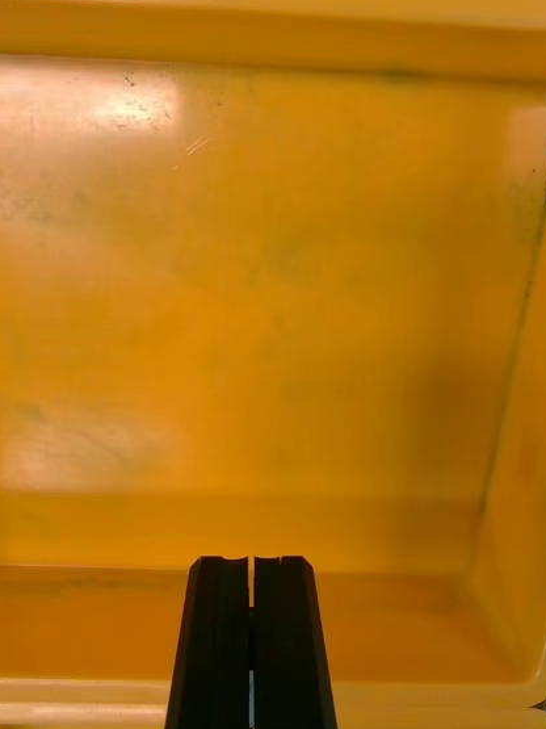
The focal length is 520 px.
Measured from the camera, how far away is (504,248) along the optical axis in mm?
249

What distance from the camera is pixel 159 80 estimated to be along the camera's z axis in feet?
0.709

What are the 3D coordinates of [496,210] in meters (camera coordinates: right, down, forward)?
(0.106, -0.073, 0.242)

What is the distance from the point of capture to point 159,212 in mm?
236

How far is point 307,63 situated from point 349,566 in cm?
26.8

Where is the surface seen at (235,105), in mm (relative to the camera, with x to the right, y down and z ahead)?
(-17, -115, 221)

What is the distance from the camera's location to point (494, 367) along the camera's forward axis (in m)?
0.271

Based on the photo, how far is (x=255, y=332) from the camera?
258mm

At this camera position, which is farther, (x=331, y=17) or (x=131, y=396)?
(x=131, y=396)

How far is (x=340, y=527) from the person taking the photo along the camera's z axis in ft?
0.990

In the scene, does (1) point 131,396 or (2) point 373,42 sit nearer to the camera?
(2) point 373,42

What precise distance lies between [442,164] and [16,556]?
312mm

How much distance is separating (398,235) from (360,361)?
0.066 meters

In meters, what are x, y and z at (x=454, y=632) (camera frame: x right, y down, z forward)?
(0.097, 0.142, 0.285)

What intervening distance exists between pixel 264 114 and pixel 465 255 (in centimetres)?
11.6

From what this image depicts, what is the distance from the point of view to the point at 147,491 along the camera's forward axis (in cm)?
28.8

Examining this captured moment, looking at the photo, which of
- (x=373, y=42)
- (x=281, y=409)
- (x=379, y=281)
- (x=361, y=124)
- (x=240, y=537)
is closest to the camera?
(x=373, y=42)

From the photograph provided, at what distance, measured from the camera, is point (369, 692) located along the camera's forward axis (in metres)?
0.256

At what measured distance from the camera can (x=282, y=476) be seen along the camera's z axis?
0.288 meters

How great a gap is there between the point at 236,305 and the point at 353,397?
78mm

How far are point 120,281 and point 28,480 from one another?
125 mm

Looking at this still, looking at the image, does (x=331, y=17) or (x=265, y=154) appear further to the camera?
(x=265, y=154)

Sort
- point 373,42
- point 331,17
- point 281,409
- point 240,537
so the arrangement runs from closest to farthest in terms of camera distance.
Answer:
point 331,17 < point 373,42 < point 281,409 < point 240,537
